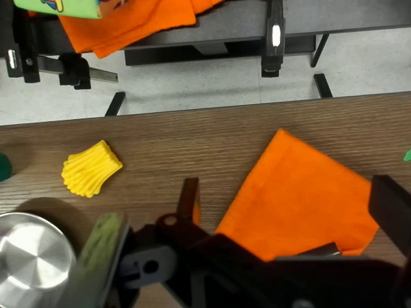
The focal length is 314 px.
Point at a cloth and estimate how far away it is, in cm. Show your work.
Pixel: (298, 196)
Edge pixels: (246, 179), (364, 249)
Apparent size = sqrt((364 - 246)^2 + (249 - 179)^2) = 137 px
True size ≈ 15.1 cm
Depth = focal length * true size / apparent size = 314 * 15.1 / 137 = 34.6 cm
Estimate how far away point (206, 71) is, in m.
1.039
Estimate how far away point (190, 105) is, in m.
1.066
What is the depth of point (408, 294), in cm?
7.3
